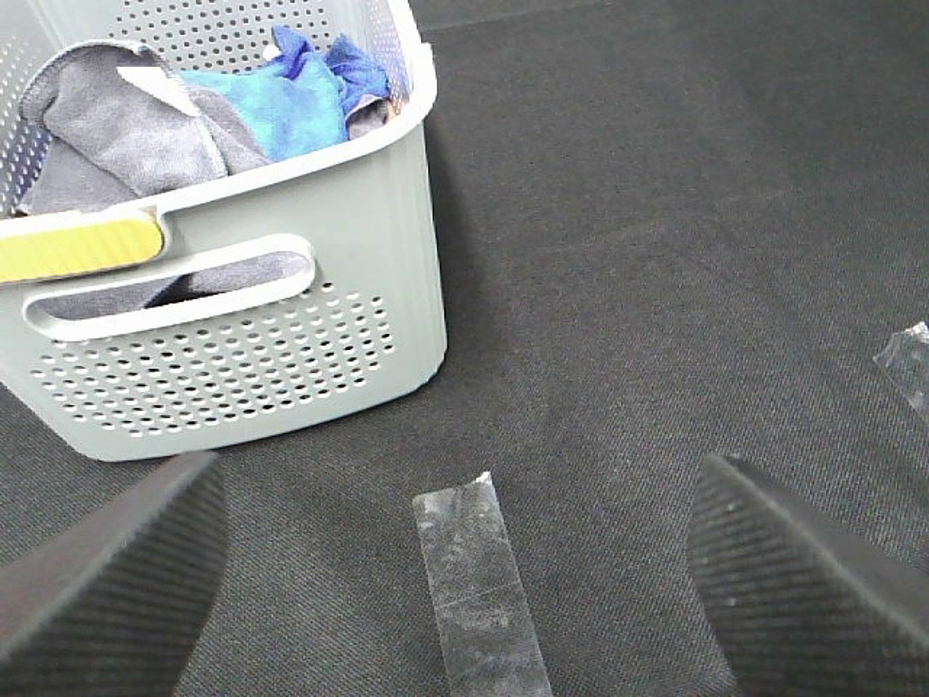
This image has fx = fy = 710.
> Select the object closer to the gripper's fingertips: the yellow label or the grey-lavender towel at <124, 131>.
The yellow label
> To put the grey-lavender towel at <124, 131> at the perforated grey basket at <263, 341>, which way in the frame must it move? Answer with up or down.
Down
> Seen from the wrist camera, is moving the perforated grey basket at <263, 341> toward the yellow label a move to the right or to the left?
Left
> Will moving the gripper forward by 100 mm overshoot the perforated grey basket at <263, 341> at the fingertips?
No
